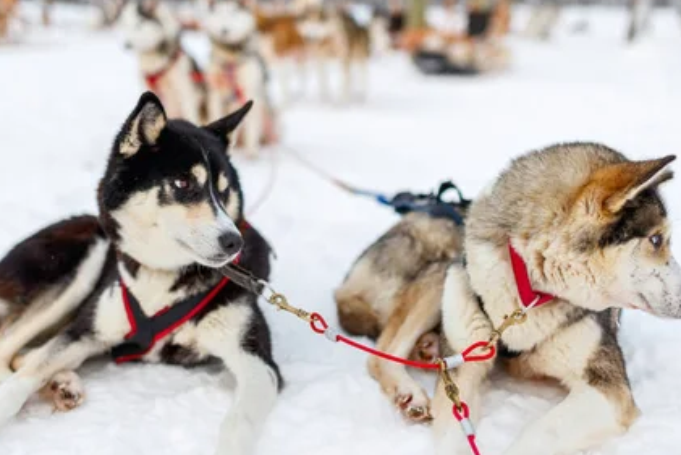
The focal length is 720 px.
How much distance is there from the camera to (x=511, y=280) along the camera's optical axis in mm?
2136

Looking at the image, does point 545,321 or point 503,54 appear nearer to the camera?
point 545,321

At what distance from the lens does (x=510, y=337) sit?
7.04 feet

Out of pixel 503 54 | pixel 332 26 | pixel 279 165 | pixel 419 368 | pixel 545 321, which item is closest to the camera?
pixel 545 321

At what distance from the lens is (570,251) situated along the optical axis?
197 centimetres

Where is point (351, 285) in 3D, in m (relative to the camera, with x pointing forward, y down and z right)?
(2.88, 0.24, 0.05)

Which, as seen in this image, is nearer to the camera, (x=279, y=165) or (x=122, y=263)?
(x=122, y=263)

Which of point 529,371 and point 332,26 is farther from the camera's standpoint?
point 332,26

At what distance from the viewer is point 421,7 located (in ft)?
49.7

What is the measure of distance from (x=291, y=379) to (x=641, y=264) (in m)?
1.22

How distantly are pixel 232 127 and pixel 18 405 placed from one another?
1.14 meters

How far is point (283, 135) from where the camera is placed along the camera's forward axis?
7.13 meters

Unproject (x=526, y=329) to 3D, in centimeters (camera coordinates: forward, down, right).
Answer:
(212, 31, 56)

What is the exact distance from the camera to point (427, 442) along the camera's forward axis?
2040 mm

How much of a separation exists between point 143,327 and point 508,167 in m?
1.31

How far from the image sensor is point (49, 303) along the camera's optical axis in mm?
2573

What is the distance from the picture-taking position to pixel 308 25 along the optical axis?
34.6 ft

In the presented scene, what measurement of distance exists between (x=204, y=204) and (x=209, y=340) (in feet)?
1.56

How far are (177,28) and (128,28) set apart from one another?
0.39 m

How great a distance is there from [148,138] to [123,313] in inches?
23.5

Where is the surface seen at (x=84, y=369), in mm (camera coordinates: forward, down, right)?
(2531, 505, -905)

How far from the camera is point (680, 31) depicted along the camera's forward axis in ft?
54.5

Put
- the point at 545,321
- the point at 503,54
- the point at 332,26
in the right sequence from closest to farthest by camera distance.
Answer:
the point at 545,321
the point at 332,26
the point at 503,54
